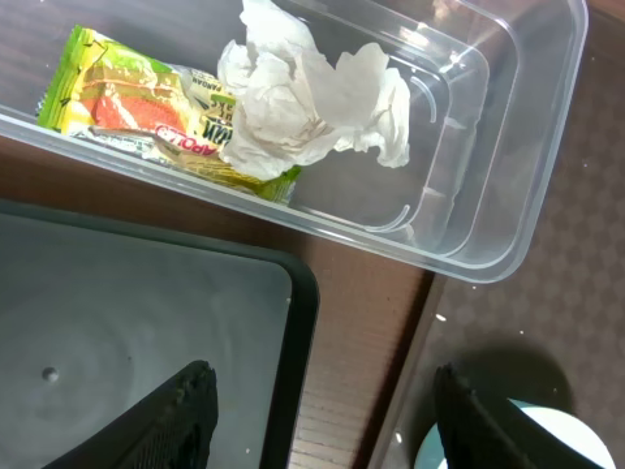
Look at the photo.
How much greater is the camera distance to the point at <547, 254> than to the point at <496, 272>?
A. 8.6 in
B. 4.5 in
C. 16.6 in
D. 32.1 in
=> B.
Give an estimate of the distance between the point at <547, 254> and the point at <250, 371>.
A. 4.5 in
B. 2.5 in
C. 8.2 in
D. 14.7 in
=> C.
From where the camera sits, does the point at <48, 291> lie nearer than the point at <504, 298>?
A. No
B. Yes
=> B.
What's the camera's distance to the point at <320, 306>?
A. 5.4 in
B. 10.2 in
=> B.
